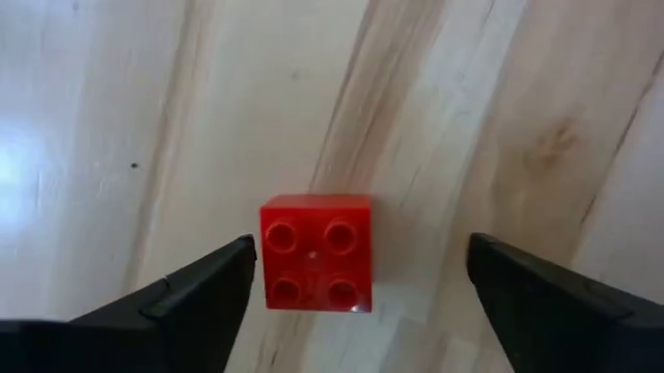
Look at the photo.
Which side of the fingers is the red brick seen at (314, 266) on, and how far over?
0.6in left

